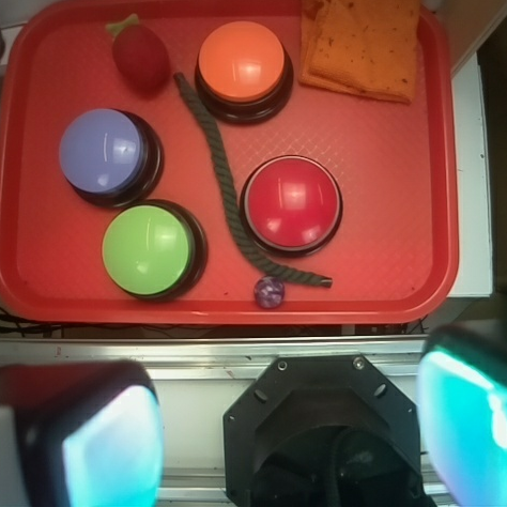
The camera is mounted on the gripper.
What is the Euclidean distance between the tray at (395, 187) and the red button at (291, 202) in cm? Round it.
Roughly 10 cm.
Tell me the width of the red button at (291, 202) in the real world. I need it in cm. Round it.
Roughly 8 cm.
